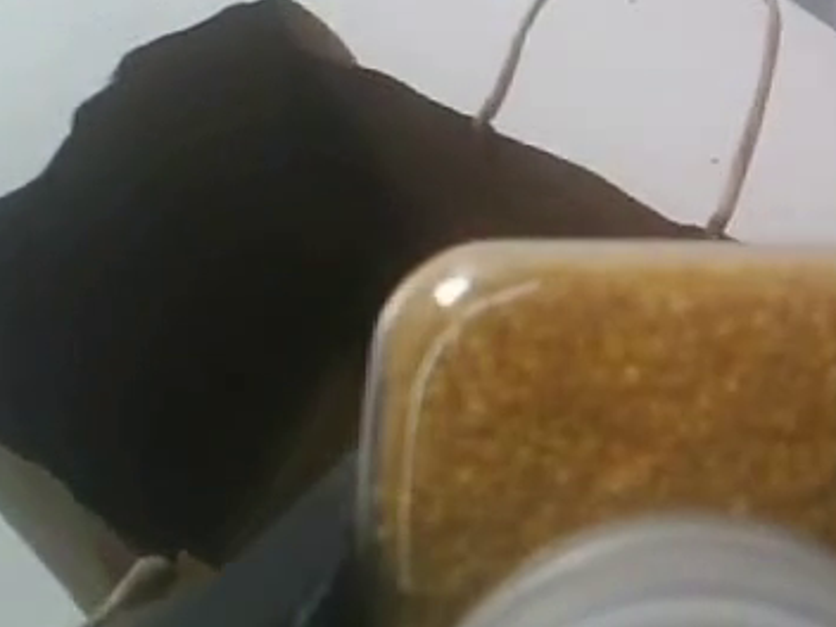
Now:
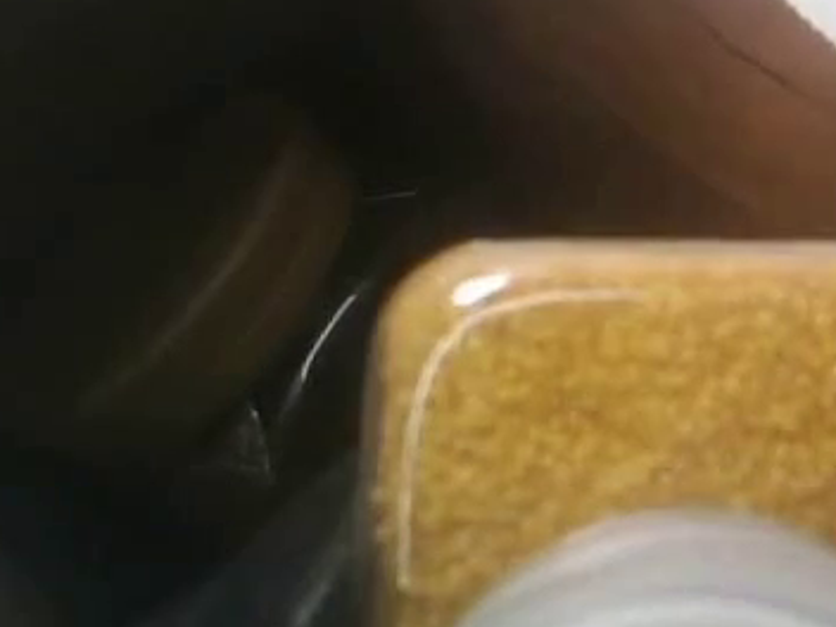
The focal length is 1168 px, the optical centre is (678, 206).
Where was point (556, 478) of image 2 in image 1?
moved
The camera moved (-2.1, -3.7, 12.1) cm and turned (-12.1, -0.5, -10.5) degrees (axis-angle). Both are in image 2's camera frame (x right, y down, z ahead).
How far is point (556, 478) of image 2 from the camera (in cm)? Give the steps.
Same point in image 1: it moved, so can't triangulate
Estimated depth ≈ 8.8 cm
